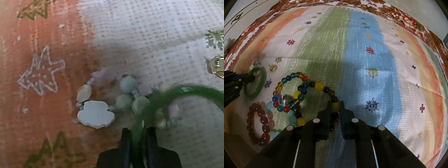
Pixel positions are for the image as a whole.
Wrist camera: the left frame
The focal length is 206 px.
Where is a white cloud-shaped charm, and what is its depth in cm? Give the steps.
Position in the image: (96, 114)
Edges: (93, 127), (100, 100)
Apparent size = sqrt((100 - 93)^2 + (127 - 100)^2) = 28 px
Actual size ≈ 1.7 cm
Depth = focal length * actual size / apparent size = 206 * 1.7 / 28 = 12.5 cm
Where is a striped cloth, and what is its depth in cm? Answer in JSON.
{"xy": [141, 5], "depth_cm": 15.9}
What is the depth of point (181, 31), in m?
0.147
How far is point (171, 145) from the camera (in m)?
0.113
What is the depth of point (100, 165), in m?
0.086
